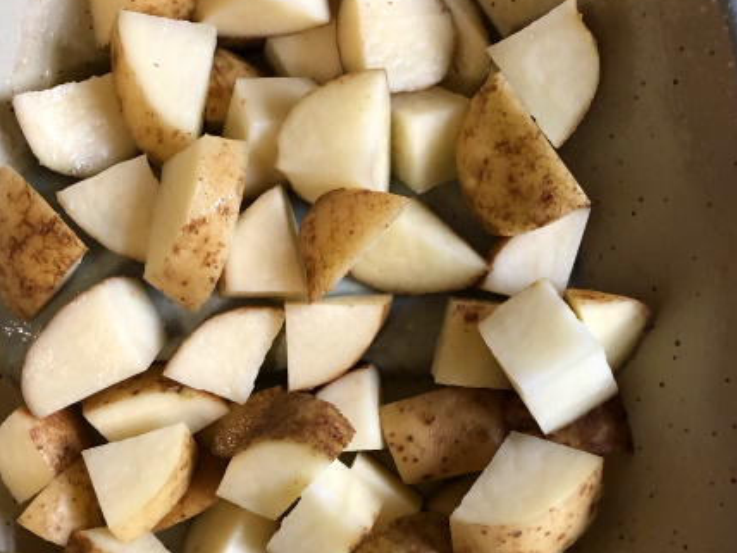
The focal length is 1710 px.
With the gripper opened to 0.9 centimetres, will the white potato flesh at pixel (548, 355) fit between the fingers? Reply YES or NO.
NO
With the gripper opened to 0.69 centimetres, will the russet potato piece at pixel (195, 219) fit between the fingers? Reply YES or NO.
NO
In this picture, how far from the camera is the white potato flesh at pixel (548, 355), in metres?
About 0.355 metres from the camera.
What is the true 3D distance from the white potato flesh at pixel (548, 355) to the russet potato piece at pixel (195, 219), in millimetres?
Somewhere around 80 millimetres.
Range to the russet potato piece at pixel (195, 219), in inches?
About 14.3 inches.
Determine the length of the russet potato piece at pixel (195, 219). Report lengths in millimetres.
close to 36 millimetres
